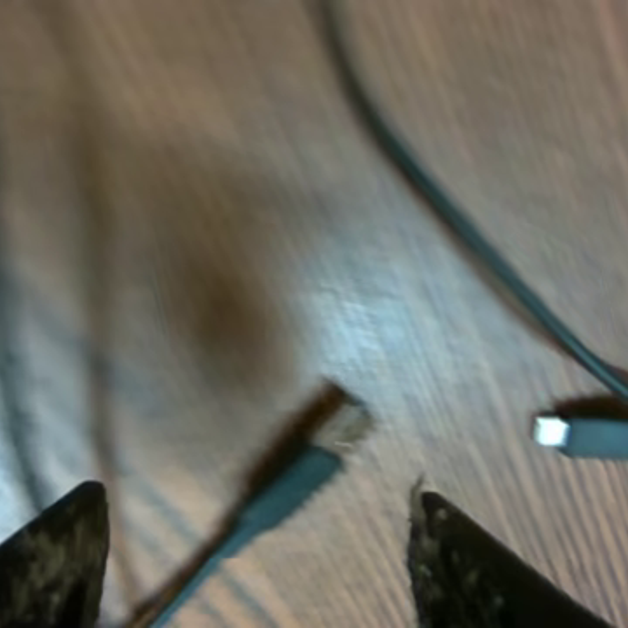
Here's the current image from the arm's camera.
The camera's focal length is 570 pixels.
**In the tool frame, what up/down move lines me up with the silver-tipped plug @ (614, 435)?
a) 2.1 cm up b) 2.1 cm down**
b

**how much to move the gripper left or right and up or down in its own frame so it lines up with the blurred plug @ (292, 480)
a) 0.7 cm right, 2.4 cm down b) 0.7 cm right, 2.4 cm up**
a

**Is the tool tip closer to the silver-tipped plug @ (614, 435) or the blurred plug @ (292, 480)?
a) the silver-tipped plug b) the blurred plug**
b

